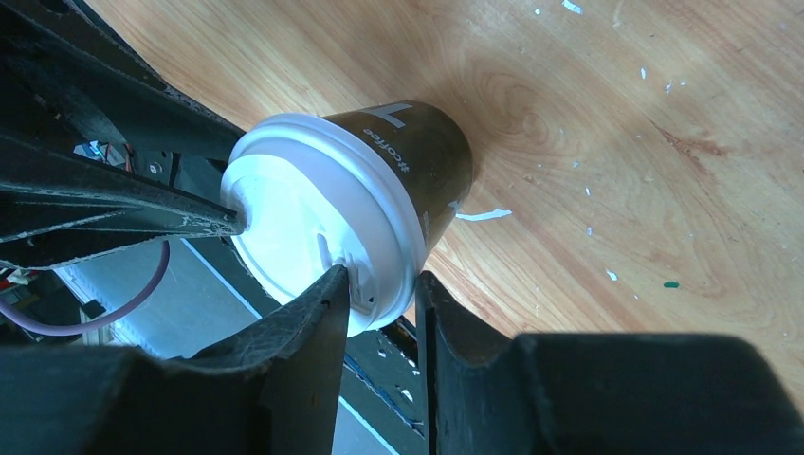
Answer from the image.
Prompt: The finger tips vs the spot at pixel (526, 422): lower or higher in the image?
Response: higher

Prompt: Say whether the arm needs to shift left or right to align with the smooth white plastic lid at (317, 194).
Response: left

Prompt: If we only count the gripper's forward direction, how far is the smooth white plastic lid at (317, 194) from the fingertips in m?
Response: ~0.007m

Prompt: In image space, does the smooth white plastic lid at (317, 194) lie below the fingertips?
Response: no

